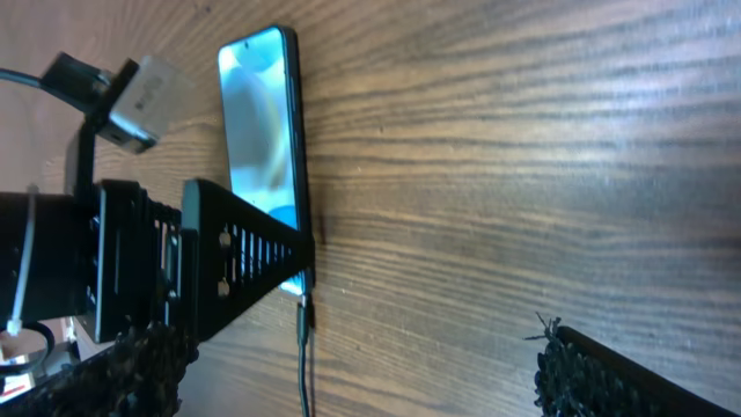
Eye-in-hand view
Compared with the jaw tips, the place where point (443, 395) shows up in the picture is lower.
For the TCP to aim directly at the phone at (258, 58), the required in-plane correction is 64 millimetres left and 59 millimetres up.
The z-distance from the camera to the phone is 217 millimetres.
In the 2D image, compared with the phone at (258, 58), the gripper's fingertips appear lower.
